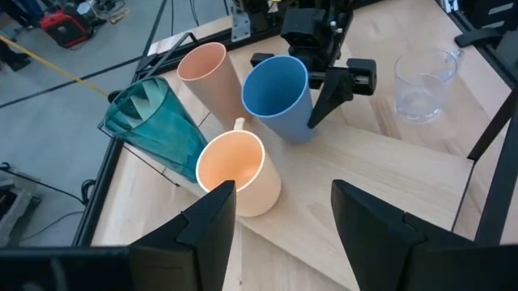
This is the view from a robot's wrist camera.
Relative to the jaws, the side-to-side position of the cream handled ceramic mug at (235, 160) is 45 millimetres left.
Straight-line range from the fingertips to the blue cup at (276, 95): 256 millimetres.
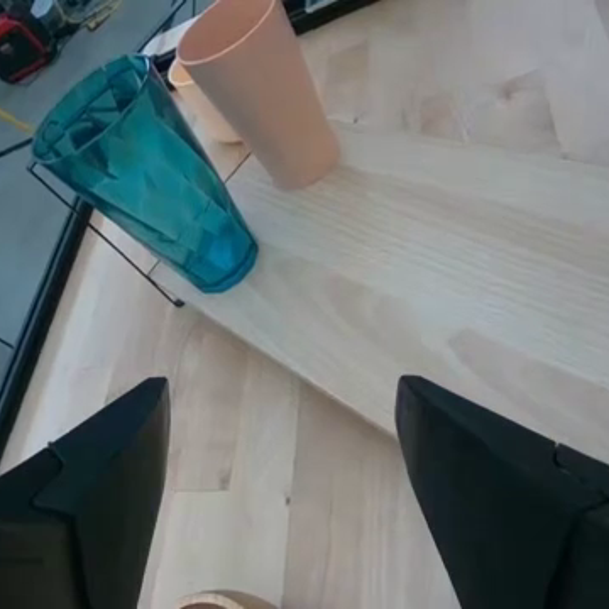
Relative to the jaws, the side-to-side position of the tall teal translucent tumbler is 76 millimetres left.
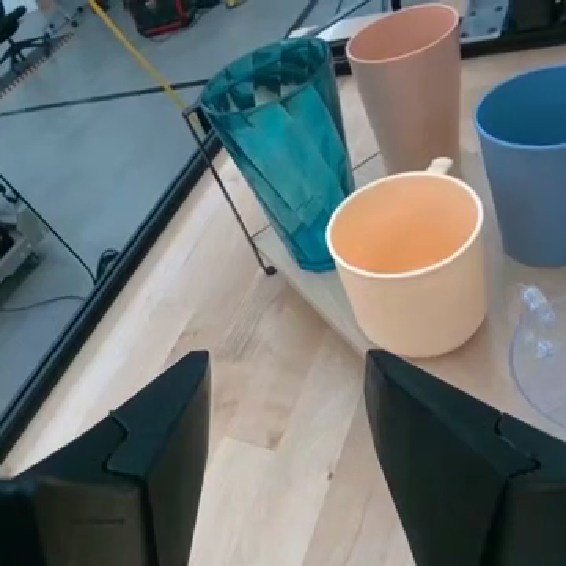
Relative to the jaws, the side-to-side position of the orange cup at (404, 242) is 94 millimetres right.
